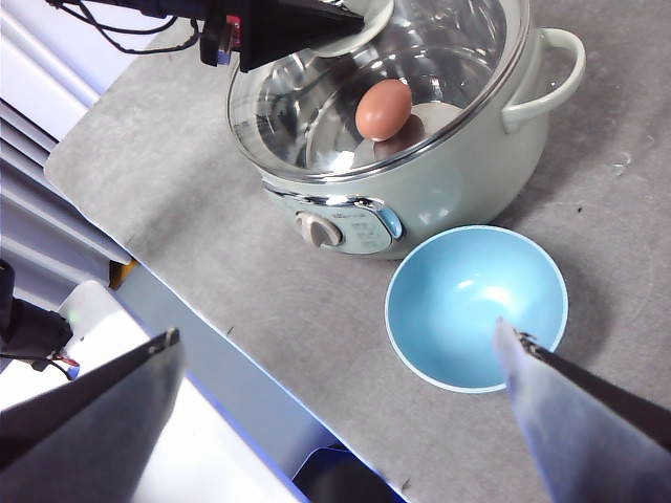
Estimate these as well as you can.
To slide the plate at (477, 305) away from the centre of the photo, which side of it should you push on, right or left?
Left.
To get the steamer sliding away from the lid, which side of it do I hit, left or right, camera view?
Left.
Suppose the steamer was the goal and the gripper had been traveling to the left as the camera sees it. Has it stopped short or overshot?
Overshot.
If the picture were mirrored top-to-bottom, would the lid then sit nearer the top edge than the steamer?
No.
